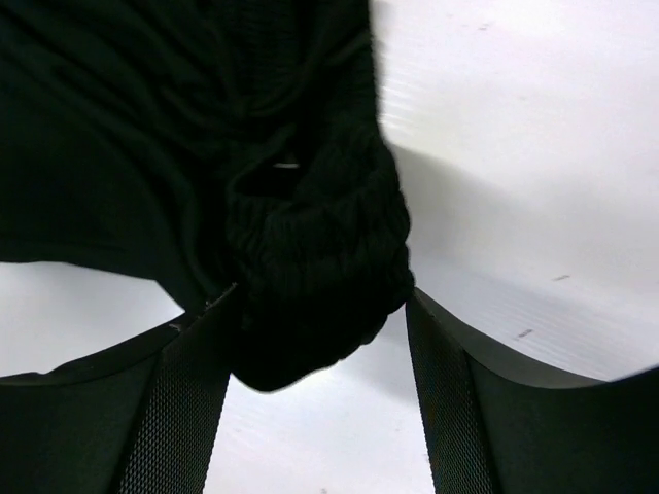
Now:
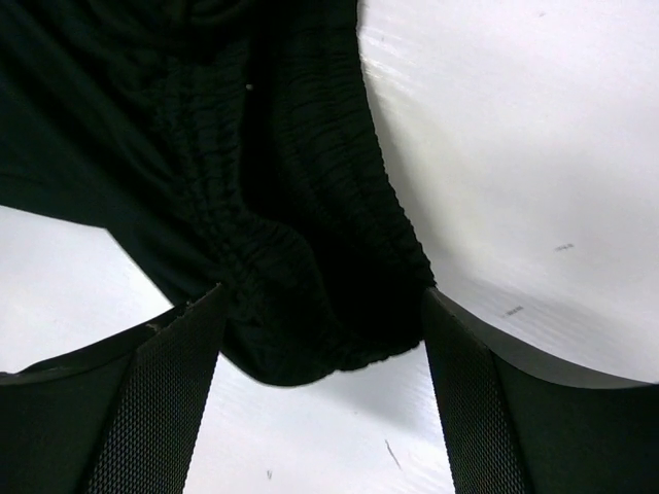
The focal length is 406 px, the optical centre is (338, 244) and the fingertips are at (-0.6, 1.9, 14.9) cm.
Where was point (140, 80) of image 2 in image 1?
[210, 165]
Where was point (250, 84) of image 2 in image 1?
[296, 164]
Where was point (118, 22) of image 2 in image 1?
[202, 119]
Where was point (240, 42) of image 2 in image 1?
[286, 127]
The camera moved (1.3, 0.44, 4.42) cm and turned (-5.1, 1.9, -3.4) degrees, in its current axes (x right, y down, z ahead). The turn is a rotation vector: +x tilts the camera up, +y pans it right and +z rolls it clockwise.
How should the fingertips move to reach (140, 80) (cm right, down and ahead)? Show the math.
Match in image 1: (210, 165)
Lens distortion: small
Without the rotation = (210, 165) rotated by (5.1, -1.9, 3.4) degrees = (198, 117)
Disparity in x = 198 − 140 = 58 px
Pixels from centre = 198 − 338 = -140 px
Depth = (focal length × move right − pixels from centre × move ahead) / disparity = (406 × 1.3 − (-140) × 4.42) / 58 = (527.8 − (-618.8)) / 58 = 1146.6 / 58 = 19.8 cm
Right of the camera ≈ -9.8 cm
Down from the camera ≈ -8.1 cm
Offset = (right, down, depth) − fingertips = (-9.8, -8.1, 19.8) − (-0.6, 1.9, 14.9) = (-9.2, -10.0, 4.9) cm
Would closing now pinch that exact spot? no
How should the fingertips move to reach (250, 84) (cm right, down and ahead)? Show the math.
Match in image 1: (296, 164)
Lens distortion: small
Without the rotation = (296, 164) rotated by (5.1, -1.9, 3.4) degrees = (287, 122)
Disparity in y = 122 − 84 = 38 px
Pixels from centre = 122 − 244 = -122 px
Depth = (focal length × move down − pixels from centre × move ahead) / disparity = (406 × 0.44 − (-122) × 4.42) / 38 = (178.64 − (-539.24)) / 38 = 717.88 / 38 = 18.9 cm
Right of the camera = (x − centre x) × depth / focal length = (250 − 338) × 18.9 / 406 = -4.1 cm
Down from the camera = (y − centre y) × depth / focal length = (84 − 244) × 18.9 / 406 = -7.4 cm
Offset = (right, down, depth) − fingertips = (-4.1, -7.4, 18.9) − (-0.6, 1.9, 14.9) = (-3.5, -9.3, 4.0) cm
Would closing now pinch that exact spot? no
